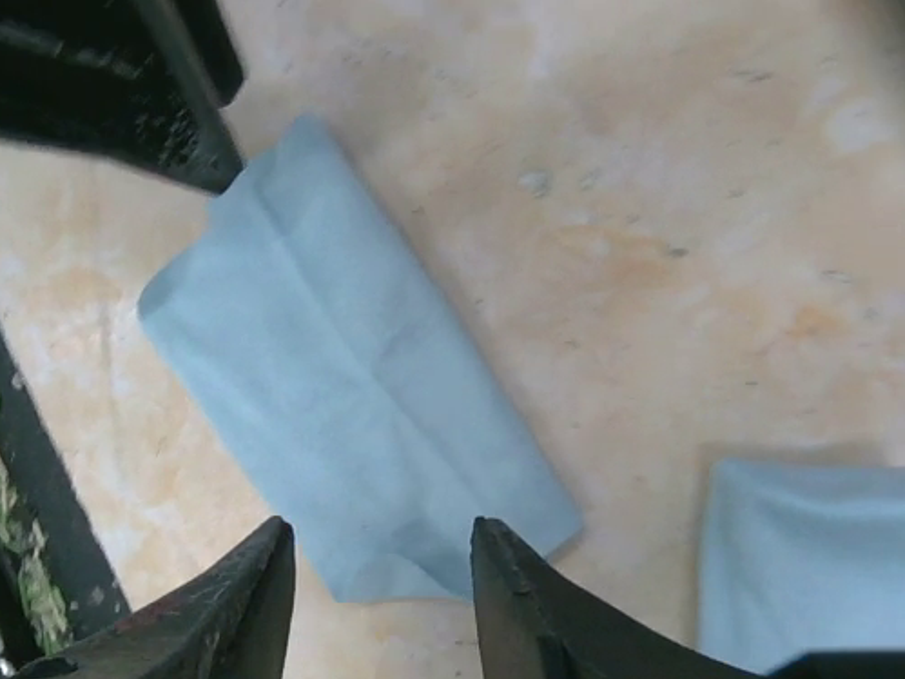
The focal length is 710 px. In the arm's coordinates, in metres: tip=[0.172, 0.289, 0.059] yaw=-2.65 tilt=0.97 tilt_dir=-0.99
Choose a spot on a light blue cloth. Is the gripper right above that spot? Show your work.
Light blue cloth: pixel (334, 369)
Where the gripper would land: (412, 523)
Offset right in the picture ≈ -0.023 m
Offset up in the picture ≈ 0.044 m
Picture right, in the arm's axes = (cos(yaw), sin(yaw)) = (cos(-2.65), sin(-2.65)) = (-0.882, -0.472)
Picture up, in the arm's axes = (-sin(yaw), cos(yaw)) = (0.472, -0.882)
Move = offset right · picture right + offset up · picture up = -0.023 · (-0.882, -0.472) + 0.044 · (0.472, -0.882) = (0.041, -0.028) m
New position = tip + move = (0.172, 0.289) + (0.041, -0.028) = (0.213, 0.261) m
Distance to move = √(0.041² + (-0.028)²) = 0.050 m
Lined up (within 0.02 m)? 0.050 ≥ 0.02, so no
